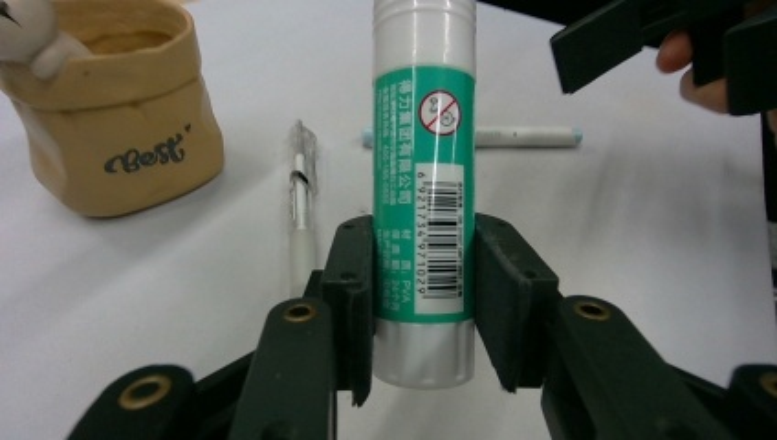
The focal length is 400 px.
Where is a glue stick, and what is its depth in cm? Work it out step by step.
Location: (422, 28)
Opposite edges: (374, 194), (473, 194)
Apparent size = 473 - 374 = 99 px
True size ≈ 2.1 cm
Distance from the camera = focal length × true size / apparent size = 400 × 2.1 / 99 = 8.5 cm
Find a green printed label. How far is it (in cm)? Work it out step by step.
Location: (424, 94)
Opposite edges: (424, 66), (424, 321)
Apparent size = 321 - 66 = 255 px
True size ≈ 5.1 cm
Distance from the camera = focal length × true size / apparent size = 400 × 5.1 / 255 = 8.0 cm
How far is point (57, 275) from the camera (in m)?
0.170
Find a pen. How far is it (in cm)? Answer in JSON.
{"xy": [552, 136], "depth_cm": 26.3}
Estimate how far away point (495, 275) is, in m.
0.076
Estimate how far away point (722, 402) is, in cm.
6.0
